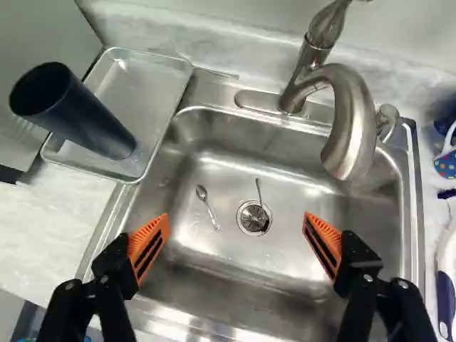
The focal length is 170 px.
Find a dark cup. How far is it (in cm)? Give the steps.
Pixel: (48, 96)
Edges: (64, 137), (88, 89)
Size in the image = √((88 - 64)² + (137 - 89)²) = 54 px
Physical size ≈ 8.0 cm
Depth = focal length · physical size / size in the image = 170 · 8.0 / 54 = 25.2 cm
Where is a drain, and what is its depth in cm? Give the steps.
Pixel: (254, 217)
Edges: (236, 218), (271, 218)
Size in the image = 271 - 236 = 35 px
Physical size ≈ 10.9 cm
Depth = focal length · physical size / size in the image = 170 · 10.9 / 35 = 52.9 cm
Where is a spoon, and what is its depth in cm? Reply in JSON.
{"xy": [201, 192], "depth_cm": 55.3}
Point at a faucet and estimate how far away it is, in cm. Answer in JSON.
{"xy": [347, 153], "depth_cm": 17.4}
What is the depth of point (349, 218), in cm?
48.9
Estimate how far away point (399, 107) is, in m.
0.409
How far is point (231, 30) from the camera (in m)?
0.355
